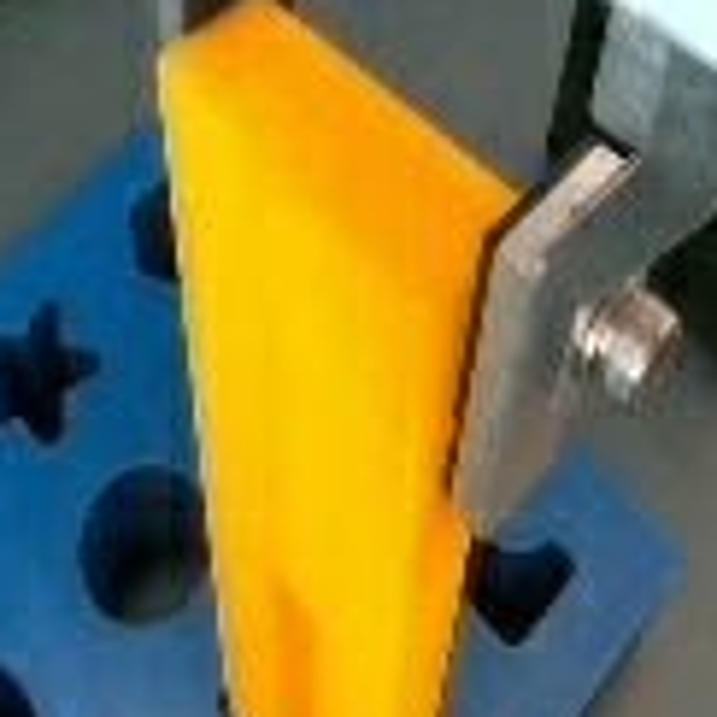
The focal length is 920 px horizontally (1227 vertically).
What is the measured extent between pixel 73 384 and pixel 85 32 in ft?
0.59

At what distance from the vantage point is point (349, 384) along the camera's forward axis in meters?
0.13

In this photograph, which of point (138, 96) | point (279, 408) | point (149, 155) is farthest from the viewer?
point (138, 96)

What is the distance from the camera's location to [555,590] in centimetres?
30.2

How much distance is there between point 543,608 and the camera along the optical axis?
311 millimetres

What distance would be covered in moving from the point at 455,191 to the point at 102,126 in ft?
1.11

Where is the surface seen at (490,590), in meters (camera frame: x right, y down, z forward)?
(0.044, 0.058, 0.307)

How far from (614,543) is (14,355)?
8.25 inches

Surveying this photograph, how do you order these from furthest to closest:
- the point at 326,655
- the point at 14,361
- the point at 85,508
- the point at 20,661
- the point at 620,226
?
the point at 14,361, the point at 85,508, the point at 20,661, the point at 326,655, the point at 620,226

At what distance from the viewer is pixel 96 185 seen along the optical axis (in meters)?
0.35

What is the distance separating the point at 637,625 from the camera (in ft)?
0.92

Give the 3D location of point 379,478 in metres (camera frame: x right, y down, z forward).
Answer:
(0.003, 0.013, 0.135)

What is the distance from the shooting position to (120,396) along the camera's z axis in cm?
30.8

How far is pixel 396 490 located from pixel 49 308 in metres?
0.23

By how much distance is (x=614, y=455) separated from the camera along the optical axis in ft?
1.19

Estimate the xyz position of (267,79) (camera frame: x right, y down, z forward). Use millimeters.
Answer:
(-13, -30, 136)

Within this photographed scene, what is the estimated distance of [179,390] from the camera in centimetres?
31.0

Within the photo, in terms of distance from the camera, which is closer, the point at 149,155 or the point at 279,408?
the point at 279,408

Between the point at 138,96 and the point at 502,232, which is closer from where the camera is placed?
the point at 502,232

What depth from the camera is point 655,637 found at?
0.33 metres

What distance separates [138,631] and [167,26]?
0.552ft

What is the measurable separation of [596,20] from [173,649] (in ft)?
0.80

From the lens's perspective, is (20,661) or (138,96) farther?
(138,96)
